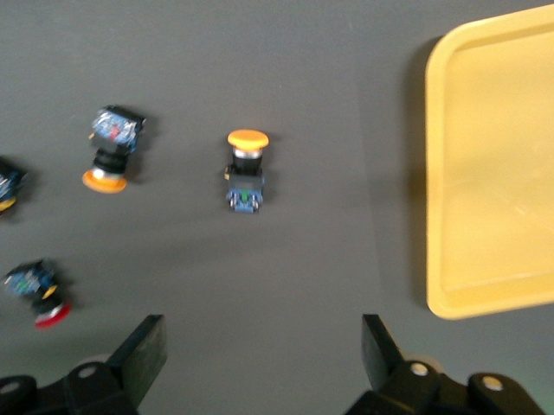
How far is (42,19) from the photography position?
29.1cm

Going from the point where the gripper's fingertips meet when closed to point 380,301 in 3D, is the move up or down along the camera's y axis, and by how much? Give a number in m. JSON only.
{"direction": "down", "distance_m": 0.061}

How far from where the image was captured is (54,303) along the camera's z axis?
1.322 feet

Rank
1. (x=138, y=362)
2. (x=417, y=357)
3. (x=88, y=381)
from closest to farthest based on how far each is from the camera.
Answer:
(x=88, y=381)
(x=138, y=362)
(x=417, y=357)

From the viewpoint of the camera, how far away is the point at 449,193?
36.6 centimetres

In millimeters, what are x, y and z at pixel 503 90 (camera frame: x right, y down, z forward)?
(216, -115, 320)

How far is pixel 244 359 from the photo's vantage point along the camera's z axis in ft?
1.566

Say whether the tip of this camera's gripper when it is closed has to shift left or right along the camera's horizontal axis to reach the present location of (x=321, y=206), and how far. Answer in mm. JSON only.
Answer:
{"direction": "right", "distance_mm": 58}

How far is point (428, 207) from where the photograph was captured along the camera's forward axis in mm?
341

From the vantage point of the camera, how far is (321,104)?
0.327m

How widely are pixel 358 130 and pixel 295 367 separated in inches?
13.72

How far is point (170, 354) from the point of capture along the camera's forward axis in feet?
1.544

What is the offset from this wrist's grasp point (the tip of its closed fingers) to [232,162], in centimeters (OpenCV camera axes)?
(-3.8, -10.9, 18.8)

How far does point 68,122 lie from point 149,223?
130mm

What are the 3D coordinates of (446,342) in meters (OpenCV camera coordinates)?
(0.237, 0.191, 0.473)

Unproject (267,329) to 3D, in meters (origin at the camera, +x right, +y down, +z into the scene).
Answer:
(-0.017, 0.164, 0.454)

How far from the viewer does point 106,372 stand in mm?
105

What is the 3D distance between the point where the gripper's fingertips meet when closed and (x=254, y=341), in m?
0.324

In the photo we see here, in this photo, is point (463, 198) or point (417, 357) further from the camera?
point (417, 357)

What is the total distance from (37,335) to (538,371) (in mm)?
727

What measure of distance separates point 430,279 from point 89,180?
0.381 m

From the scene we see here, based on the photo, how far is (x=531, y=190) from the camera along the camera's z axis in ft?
1.209

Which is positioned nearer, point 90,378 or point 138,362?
point 90,378

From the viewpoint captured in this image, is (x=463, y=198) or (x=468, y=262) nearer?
(x=463, y=198)

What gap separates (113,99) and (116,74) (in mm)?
24

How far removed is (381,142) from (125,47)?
10.24 inches

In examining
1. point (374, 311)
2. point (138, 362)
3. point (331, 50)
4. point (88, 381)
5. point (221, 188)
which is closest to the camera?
point (88, 381)
